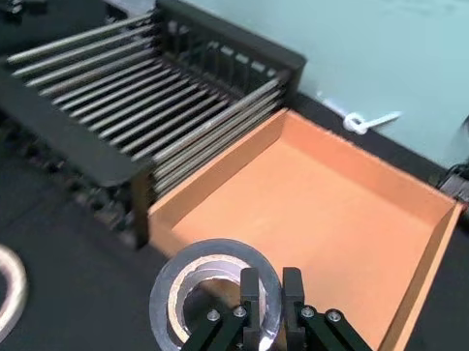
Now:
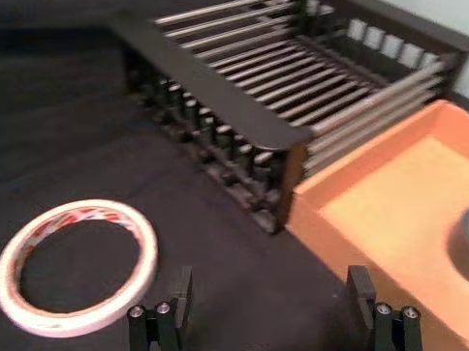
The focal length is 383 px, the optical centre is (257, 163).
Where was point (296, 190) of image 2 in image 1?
[149, 210]
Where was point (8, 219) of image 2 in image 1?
out of view
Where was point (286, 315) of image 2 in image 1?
[148, 318]
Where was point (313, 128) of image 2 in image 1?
[156, 156]
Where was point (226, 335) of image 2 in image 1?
[94, 345]
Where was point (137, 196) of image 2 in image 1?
[4, 233]
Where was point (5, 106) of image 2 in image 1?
out of view
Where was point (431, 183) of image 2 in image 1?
[278, 182]
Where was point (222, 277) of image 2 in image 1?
[90, 295]
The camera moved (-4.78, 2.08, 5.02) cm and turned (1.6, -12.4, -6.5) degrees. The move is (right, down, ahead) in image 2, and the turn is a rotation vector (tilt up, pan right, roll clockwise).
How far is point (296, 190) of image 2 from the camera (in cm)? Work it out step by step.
Same point in image 1: (149, 210)
Lens distortion: small
Without the rotation = (149, 210) rotated by (-1.6, 12.4, 6.5) degrees = (229, 211)
Disparity in x = 229 − 296 = -67 px
Pixels from centre = 229 − 257 = -28 px
Depth = (focal length × move right − pixels from centre × move ahead) ÷ disparity = (383 × (-4.78) − (-28) × 5.02) ÷ (-67) = (-1830.74 − (-140.56)) ÷ (-67) = -1690.18 ÷ (-67) = 25.2 cm
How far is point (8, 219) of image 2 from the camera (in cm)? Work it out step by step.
Same point in image 1: out of view, so can't triangulate
Estimated depth ≈ 26.3 cm
